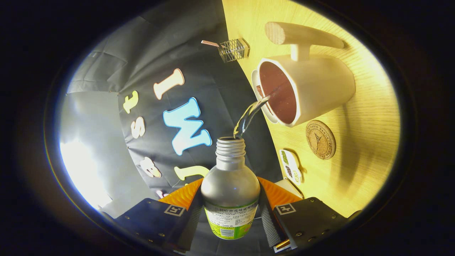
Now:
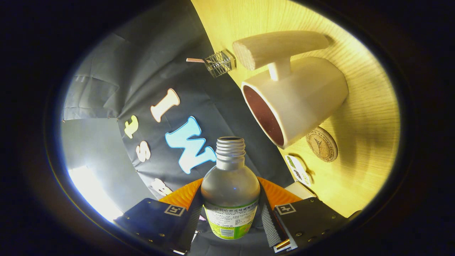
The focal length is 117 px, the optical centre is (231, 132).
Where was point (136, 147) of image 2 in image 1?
[131, 122]
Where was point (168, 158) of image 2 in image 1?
[162, 137]
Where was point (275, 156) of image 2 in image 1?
[268, 151]
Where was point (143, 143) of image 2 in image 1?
[139, 118]
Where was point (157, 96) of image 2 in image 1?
[162, 75]
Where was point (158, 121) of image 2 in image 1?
[159, 98]
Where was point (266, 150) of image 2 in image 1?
[260, 143]
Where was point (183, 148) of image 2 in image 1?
[179, 128]
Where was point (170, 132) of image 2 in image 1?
[169, 110]
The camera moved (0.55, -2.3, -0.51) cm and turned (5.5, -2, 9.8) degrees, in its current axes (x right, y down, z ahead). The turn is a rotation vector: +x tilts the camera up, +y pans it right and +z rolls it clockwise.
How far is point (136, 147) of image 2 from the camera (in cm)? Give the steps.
In image 1: (131, 122)
Lens distortion: too large to triangulate
Estimated depth ≈ 80.0 cm
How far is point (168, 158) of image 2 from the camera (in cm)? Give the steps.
In image 1: (162, 137)
Lens distortion: too large to triangulate
Estimated depth ≈ 73.7 cm
